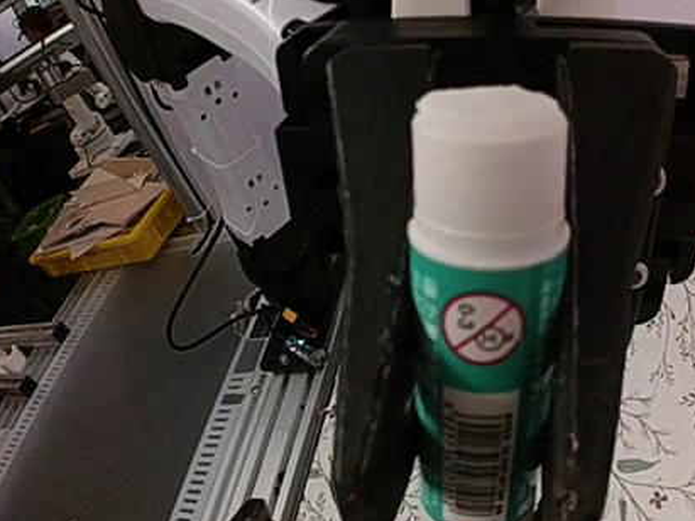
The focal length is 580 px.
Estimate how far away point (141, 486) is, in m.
0.539
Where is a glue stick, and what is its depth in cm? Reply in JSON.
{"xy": [489, 234], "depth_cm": 6.1}
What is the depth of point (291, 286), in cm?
60.6
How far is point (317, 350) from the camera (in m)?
0.604
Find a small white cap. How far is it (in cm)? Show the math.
Position in the image: (489, 144)
Edges: (415, 163), (565, 163)
Size in the image = 565 - 415 = 150 px
True size ≈ 1.6 cm
Distance from the camera = focal length · true size / size in the image = 580 · 1.6 / 150 = 6.2 cm
